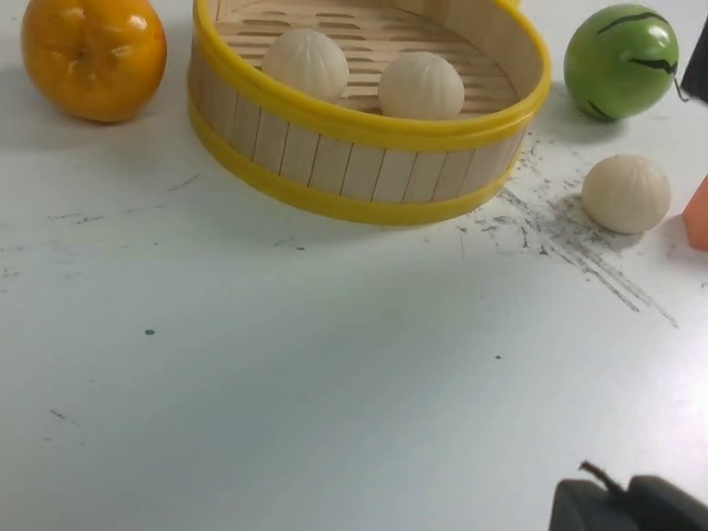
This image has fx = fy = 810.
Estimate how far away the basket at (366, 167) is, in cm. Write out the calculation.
Actual size ≈ 20.5 cm
Edges: (189, 112), (535, 112)
Size in pixels = 535 - 189 = 346 px
Depth = focal length * actual size / size in pixels = 810 * 20.5 / 346 = 48.0 cm
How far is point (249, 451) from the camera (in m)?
0.356
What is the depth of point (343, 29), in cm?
56.7
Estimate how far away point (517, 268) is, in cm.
47.2
